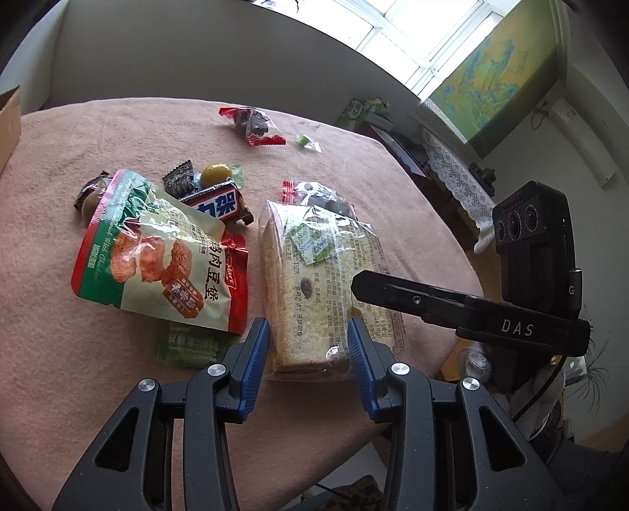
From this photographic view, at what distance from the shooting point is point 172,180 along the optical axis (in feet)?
0.509

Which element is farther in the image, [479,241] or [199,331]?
[479,241]

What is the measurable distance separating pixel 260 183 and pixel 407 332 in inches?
7.58

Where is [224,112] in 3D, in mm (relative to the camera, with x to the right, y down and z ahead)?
(-101, -176, 235)

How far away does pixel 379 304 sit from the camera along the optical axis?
0.128 metres

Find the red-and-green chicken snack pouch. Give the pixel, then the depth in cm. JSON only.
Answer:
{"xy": [157, 260], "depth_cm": 9.1}

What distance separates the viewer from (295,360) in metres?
0.108

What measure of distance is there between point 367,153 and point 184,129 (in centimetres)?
33.2

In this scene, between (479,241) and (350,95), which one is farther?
(479,241)

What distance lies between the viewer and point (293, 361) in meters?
0.108

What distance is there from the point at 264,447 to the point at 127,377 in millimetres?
79

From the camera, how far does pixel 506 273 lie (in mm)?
147

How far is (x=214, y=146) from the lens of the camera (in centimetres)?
21.6

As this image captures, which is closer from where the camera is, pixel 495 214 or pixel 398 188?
pixel 495 214

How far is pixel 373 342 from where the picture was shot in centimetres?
9.7

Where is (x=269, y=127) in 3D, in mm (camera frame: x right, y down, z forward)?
(-46, -153, 244)

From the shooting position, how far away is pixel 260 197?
0.673ft

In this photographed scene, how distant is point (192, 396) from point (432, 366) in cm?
21.3
